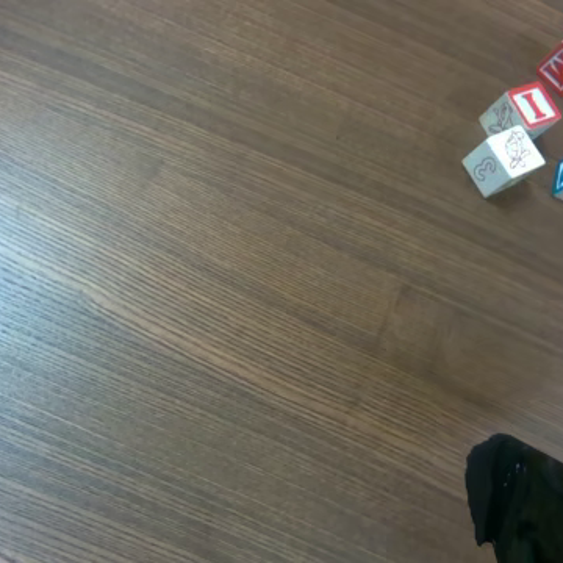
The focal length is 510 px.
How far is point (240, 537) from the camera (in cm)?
25.3
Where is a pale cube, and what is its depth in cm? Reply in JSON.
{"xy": [505, 158], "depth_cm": 31.3}
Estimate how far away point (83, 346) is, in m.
0.27
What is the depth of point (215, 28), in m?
0.34
